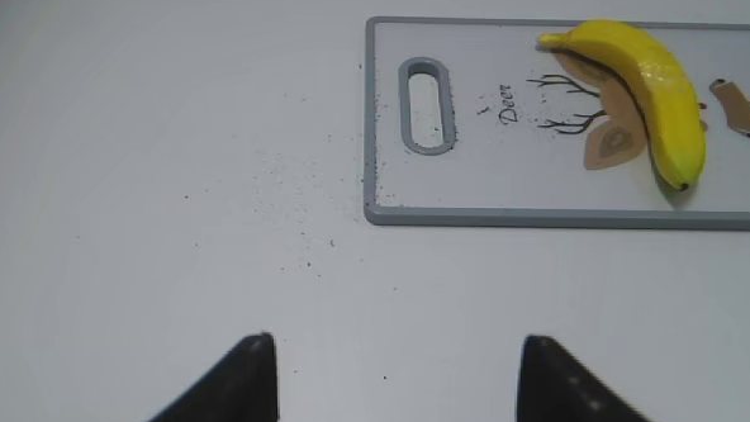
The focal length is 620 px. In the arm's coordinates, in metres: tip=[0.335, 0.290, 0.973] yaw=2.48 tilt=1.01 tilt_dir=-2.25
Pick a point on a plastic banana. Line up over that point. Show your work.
Plastic banana: at (650, 88)
Spot straight below the gripper: below the picture
Gap right in the picture ≈ 0.189 m
Gap up in the picture ≈ 0.304 m
Picture right, in the arm's axes = (cos(yaw), sin(yaw)) = (cos(2.48), sin(2.48)) = (-0.789, 0.614)
Picture up, in the arm's axes = (-sin(yaw), cos(yaw)) = (-0.614, -0.789)
Move = gap right × picture right + gap up × picture up = 0.189 × (-0.789, 0.614) + 0.304 × (-0.614, -0.789) = (-0.336, -0.124) m
Goal = tip + move = (0.335, 0.290) + (-0.336, -0.124) = (-0.001, 0.166) m
Distance to move = √((-0.336)² + (-0.124)²) = 0.358 m
Lined up before the move (within 0.02 m)? 0.358 ≥ 0.02, so no
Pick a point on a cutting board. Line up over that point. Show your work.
Cutting board: at (485, 197)
Spot straight below the gripper: below the picture
Gap right in the picture ≈ 0.068 m
Gap up in the picture ≈ 0.222 m
Picture right, in the arm's axes = (cos(yaw), sin(yaw)) = (cos(2.48), sin(2.48)) = (-0.789, 0.614)
Picture up, in the arm's axes = (-sin(yaw), cos(yaw)) = (-0.614, -0.789)
Move = gap right × picture right + gap up × picture up = 0.068 × (-0.789, 0.614) + 0.222 × (-0.614, -0.789) = (-0.190, -0.133) m
Goal = tip + move = (0.335, 0.290) + (-0.190, -0.133) = (0.145, 0.157) m
Distance to move = √((-0.190)² + (-0.133)²) = 0.232 m
Lined up before the move (within 0.02 m)? 0.232 ≥ 0.02, so no
